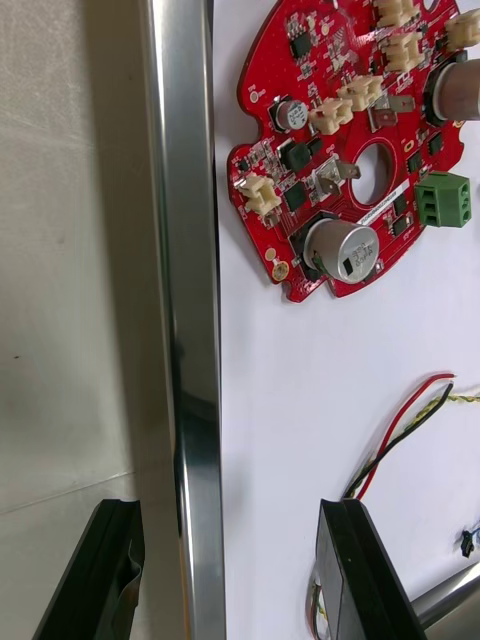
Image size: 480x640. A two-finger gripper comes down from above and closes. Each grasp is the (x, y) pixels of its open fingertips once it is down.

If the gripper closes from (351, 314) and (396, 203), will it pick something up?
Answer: No

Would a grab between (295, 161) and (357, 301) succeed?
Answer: Yes

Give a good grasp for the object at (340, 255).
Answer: [[303, 302], [357, 179]]

